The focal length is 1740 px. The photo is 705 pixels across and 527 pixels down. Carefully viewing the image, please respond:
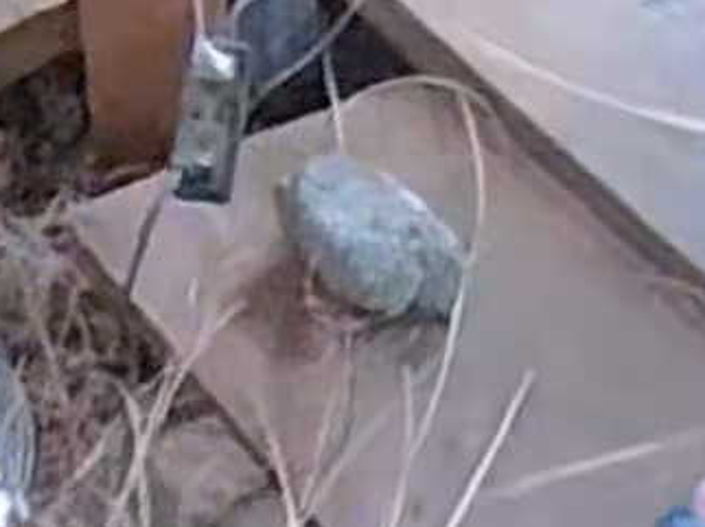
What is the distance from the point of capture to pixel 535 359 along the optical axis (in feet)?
3.71

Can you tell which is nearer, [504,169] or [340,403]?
[340,403]

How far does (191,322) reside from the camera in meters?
1.20

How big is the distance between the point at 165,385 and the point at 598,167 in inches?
14.33

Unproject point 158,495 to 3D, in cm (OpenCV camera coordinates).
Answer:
(-12.0, 14.4, 108.3)

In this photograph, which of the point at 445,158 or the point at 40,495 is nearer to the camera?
the point at 40,495

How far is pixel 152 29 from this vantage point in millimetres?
1244

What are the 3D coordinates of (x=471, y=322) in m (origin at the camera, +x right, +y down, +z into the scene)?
(0.080, 0.039, 1.162)

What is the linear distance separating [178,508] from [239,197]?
0.808 ft

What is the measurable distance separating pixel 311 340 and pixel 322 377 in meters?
0.03

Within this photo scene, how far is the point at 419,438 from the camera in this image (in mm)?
1085

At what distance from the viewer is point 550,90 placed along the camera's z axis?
4.223 ft

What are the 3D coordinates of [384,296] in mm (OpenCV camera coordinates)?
(21, 21, 1135)

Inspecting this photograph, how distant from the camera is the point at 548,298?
3.827 ft

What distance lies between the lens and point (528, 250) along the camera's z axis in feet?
3.93

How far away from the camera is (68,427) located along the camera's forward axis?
1.21m

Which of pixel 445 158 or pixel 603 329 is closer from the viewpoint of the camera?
pixel 603 329

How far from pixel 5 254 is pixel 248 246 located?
22.6 centimetres

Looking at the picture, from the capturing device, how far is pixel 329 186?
3.814ft

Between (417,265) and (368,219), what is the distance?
44mm

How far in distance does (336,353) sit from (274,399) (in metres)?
0.05
